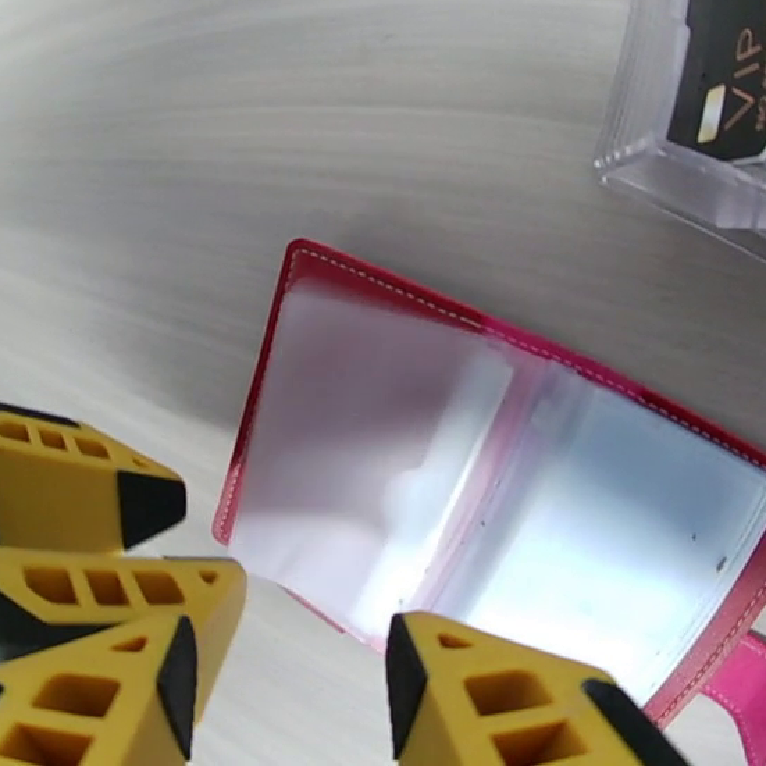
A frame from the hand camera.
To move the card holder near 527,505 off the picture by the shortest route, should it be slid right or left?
right
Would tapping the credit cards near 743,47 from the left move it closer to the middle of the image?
no
